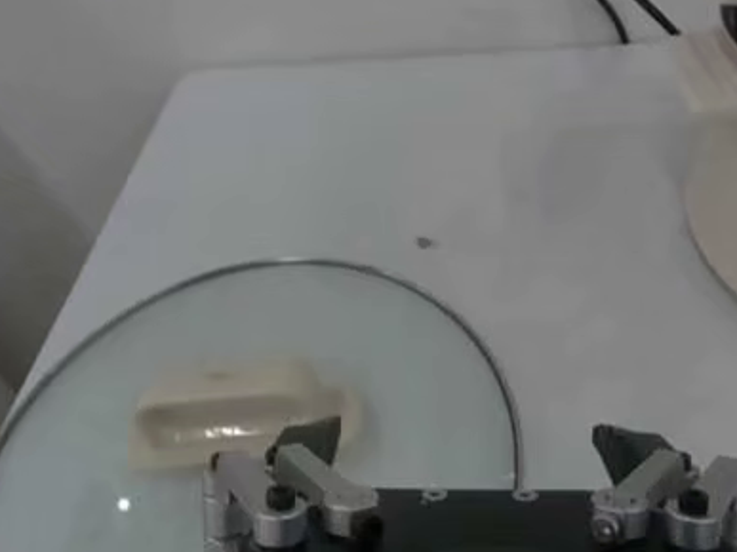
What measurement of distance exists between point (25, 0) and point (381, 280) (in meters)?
0.471

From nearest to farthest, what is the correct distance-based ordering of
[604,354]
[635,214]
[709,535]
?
[709,535] < [604,354] < [635,214]

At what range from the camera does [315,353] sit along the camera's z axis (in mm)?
383

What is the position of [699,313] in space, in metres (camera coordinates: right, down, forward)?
(0.210, 0.023, 0.376)

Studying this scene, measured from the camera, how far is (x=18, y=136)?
0.730 meters

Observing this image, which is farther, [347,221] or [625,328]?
[347,221]

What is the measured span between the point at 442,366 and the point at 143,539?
17.7 centimetres

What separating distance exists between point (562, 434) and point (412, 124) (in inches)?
12.75

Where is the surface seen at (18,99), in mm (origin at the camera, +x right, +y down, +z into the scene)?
(-367, -185, 701)

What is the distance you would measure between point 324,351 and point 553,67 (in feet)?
1.294

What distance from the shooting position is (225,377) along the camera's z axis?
11.71 inches

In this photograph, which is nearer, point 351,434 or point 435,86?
point 351,434

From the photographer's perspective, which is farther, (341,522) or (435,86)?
(435,86)

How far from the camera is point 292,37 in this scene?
0.641m

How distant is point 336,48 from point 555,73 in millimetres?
222

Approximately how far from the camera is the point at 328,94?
0.609 m

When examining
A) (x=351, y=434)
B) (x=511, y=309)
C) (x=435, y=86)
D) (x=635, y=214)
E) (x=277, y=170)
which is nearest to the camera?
(x=351, y=434)

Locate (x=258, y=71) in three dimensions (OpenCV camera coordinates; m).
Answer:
(-0.110, -0.208, 0.654)

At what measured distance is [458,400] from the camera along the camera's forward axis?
348mm

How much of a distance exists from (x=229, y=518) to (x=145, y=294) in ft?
1.021

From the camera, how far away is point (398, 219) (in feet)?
1.546

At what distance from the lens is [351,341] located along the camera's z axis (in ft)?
1.268

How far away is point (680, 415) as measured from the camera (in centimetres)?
32.9
